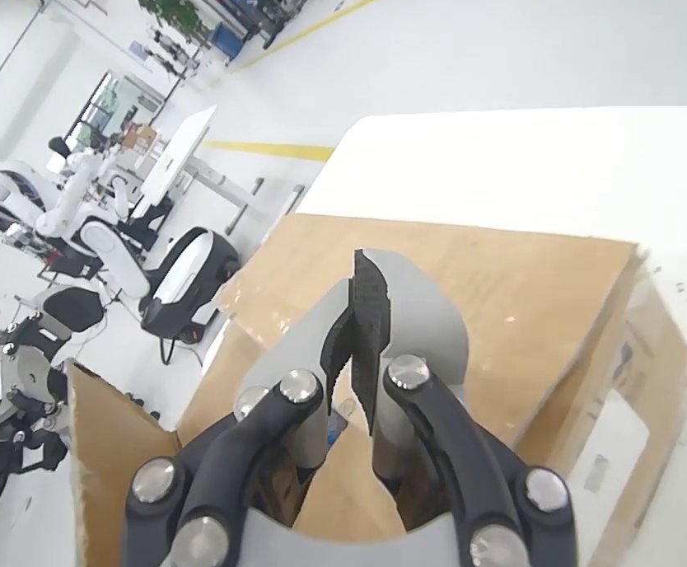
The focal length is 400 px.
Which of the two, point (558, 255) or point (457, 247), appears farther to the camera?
point (457, 247)

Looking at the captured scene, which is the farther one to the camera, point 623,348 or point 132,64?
point 132,64

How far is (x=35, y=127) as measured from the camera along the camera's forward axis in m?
6.076

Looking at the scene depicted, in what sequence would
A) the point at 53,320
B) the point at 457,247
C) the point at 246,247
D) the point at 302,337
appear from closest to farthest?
the point at 302,337 → the point at 457,247 → the point at 53,320 → the point at 246,247

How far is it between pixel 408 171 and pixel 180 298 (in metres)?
1.895

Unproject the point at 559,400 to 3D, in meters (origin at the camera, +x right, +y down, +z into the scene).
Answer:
(0.078, 0.043, 0.140)

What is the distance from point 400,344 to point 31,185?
7.875 ft

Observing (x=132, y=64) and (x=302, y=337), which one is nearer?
(x=302, y=337)

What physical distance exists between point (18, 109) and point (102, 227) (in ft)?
19.096

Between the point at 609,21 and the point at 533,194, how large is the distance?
1313mm

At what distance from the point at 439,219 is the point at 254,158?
122.60 inches

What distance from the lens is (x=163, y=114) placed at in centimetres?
660.0

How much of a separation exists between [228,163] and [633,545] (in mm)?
4062

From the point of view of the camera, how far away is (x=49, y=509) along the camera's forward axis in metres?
3.026

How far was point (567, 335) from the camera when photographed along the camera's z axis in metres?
0.140

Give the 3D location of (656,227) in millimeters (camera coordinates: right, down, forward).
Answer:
(237, -42, 285)

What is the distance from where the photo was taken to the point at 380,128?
27.10 inches

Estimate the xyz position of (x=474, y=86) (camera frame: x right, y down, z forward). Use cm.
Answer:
(52.0, -80.1, 157.7)

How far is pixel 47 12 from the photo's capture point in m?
5.902

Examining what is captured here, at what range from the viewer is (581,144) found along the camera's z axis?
366 millimetres

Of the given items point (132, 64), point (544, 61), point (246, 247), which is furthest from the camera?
point (132, 64)

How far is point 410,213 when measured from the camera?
518mm

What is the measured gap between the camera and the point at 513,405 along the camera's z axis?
139 millimetres
